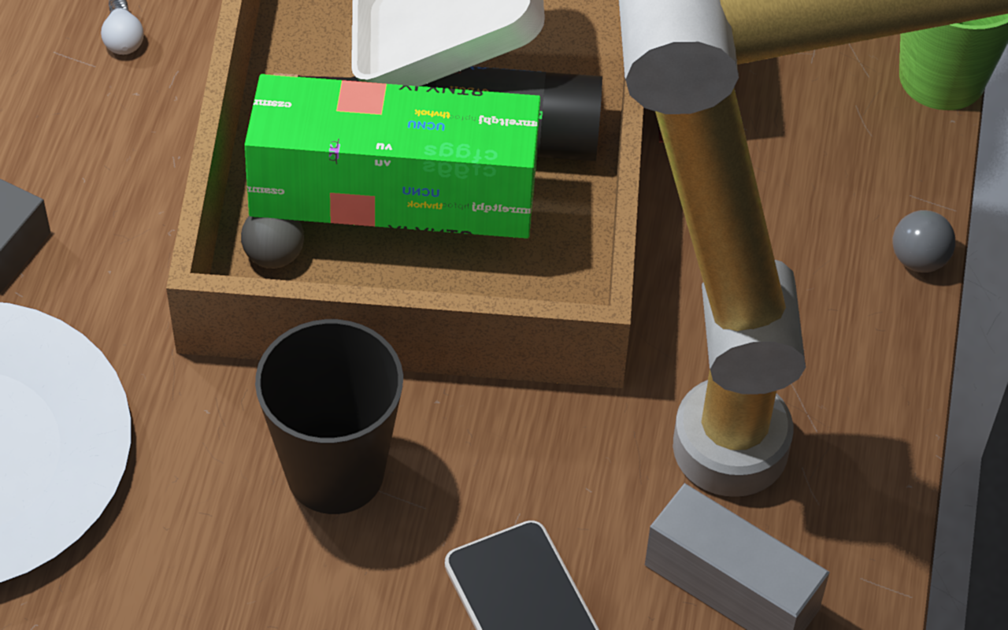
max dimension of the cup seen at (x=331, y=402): 0.13 m.
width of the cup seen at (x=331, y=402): 0.09 m.
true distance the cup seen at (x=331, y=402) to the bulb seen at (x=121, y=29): 0.36 m.
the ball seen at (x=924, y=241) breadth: 0.04 m.
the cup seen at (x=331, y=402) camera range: 1.58 m.
